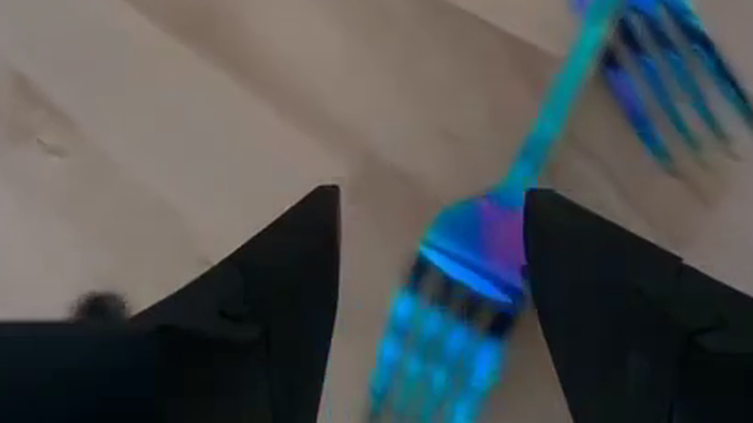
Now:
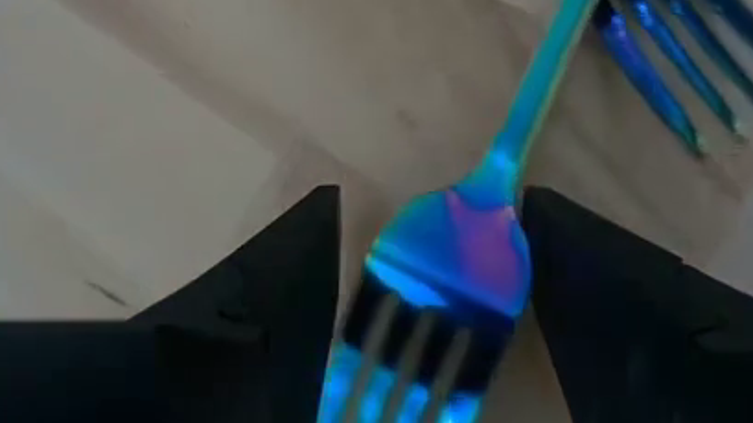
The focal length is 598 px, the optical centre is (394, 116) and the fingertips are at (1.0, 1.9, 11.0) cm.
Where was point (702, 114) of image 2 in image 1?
[676, 142]
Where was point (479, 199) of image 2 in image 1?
[508, 201]
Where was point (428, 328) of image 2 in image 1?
[462, 293]
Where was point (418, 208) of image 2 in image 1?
[459, 207]
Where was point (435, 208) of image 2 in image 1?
[472, 207]
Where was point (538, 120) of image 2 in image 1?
[556, 138]
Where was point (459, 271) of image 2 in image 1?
[488, 258]
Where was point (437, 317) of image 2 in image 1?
[472, 292]
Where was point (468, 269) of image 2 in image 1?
[495, 257]
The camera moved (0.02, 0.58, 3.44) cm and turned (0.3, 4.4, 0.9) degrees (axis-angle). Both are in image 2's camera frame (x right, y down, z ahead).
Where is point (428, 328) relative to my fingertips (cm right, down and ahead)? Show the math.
Same point in image 1: (462, 293)
Lens distortion: small
Without the rotation = (462, 293) rotated by (-0.3, -4.4, -0.9) degrees = (419, 295)
Shift in y = 295 - 328 = -33 px
Pixels from centre = 295 - 116 = 179 px
Depth = (focal length * move down - pixels from centre * move ahead) / shift = (598 * 0.58 - 179 * 3.44) / (-33) = (346.84 - 615.76) / (-33) = -268.92 / (-33) = 8.1 cm
Right of the camera = (x - centre x) * depth / focal length = (428 - 394) * 8.1 / 598 = 0.5 cm
Down from the camera = (y - centre y) * depth / focal length = (328 - 116) * 8.1 / 598 = 2.9 cm
Offset = (right, down, depth) - fingertips = (0.5, 2.9, 8.1) - (1.0, 1.9, 11.0) = (-0.5, 1.0, -2.9) cm
Is that point where the fingertips would close? maybe
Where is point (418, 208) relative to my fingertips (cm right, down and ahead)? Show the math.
Same point in image 1: (459, 207)
Lens distortion: small
Without the rotation = (459, 207) rotated by (-0.3, -4.4, -0.9) degrees = (414, 209)
Shift in x = 414 - 418 = -4 px, too small to triangulate
Estimated depth: about 9.8 cm
Right of the camera = (x - centre x) * depth / focal length = (418 - 394) * 9.8 / 598 = 0.4 cm
Down from the camera = (y - centre y) * depth / focal length = (208 - 116) * 9.8 / 598 = 1.5 cm
Offset = (right, down, depth) - fingertips = (0.4, 1.5, 9.8) - (1.0, 1.9, 11.0) = (-0.6, -0.4, -1.2) cm
Is that point where the fingertips would close? yes
